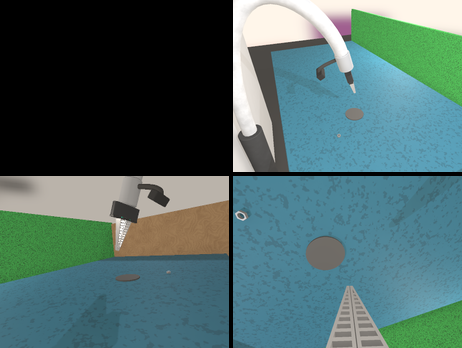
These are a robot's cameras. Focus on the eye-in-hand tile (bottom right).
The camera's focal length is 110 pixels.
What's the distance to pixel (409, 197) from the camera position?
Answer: Roughly 22.1 cm
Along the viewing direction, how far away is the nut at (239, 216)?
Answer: Roughly 17.8 cm
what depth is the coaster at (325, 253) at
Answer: Roughly 24.8 cm
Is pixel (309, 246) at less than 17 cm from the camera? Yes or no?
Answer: No
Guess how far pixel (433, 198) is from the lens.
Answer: Roughly 23.3 cm
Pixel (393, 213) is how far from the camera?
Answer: Roughly 23.2 cm
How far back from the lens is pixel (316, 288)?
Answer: Roughly 30.9 cm
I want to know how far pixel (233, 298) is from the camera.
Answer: Roughly 26.9 cm
